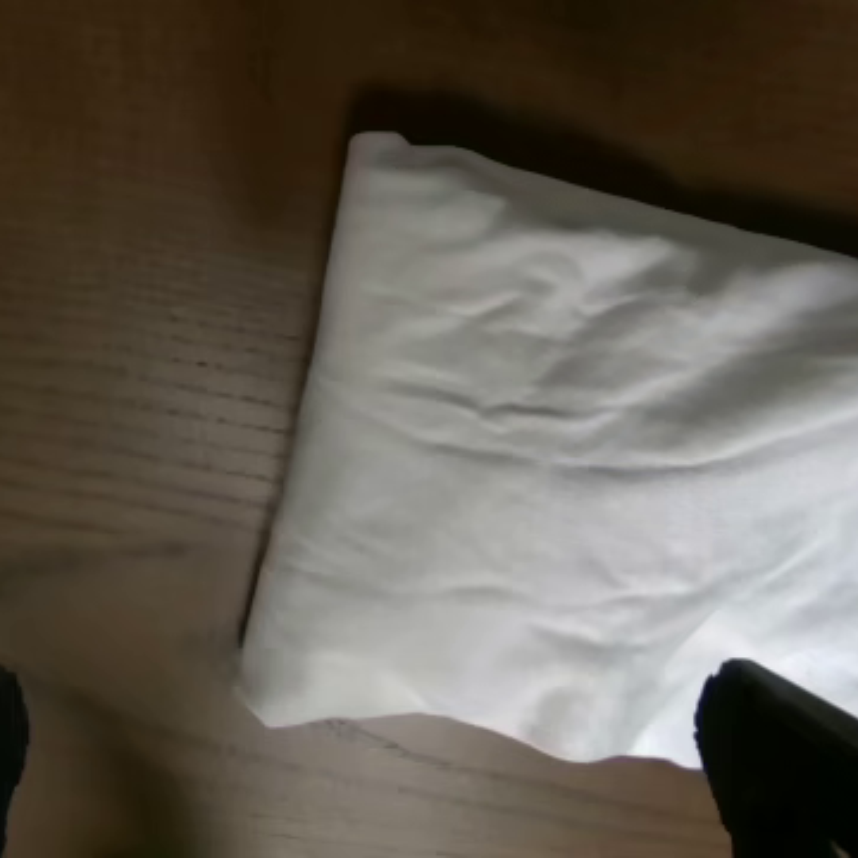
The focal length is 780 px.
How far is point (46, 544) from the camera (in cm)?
21.5
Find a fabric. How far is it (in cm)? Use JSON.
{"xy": [689, 444], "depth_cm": 16.8}
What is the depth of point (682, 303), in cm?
16.3
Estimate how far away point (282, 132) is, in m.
0.177
